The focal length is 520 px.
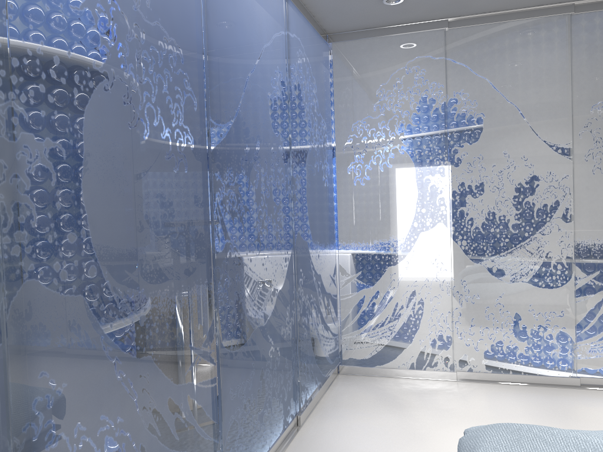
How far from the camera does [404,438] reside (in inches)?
121

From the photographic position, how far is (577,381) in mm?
3776

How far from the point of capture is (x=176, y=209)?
2.00 meters

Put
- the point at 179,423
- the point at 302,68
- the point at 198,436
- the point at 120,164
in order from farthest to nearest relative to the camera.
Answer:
the point at 302,68 → the point at 198,436 → the point at 179,423 → the point at 120,164

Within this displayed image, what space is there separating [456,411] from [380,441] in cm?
69

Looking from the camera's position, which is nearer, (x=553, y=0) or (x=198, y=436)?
(x=198, y=436)

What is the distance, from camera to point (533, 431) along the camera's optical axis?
6.34 feet

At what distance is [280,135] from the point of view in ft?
10.2

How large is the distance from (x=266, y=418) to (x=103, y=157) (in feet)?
5.79

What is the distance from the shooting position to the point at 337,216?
4216mm

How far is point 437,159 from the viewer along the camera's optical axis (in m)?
3.97

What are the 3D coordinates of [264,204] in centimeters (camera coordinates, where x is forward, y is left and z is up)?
(283, 20, 12)

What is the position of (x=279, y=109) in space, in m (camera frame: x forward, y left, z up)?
(3.10, 0.13, 0.69)

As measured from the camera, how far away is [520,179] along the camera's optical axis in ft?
12.6

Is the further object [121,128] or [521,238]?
[521,238]

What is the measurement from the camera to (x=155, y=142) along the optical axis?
6.14ft

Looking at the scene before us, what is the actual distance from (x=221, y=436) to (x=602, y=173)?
3.13m

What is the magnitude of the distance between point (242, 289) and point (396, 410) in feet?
5.32

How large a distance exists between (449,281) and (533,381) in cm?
94

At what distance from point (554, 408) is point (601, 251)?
1.16 meters

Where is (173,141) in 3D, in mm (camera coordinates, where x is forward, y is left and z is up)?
(1986, 487, 321)

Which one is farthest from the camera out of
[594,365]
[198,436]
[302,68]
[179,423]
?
[594,365]

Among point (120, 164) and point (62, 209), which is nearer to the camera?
point (62, 209)
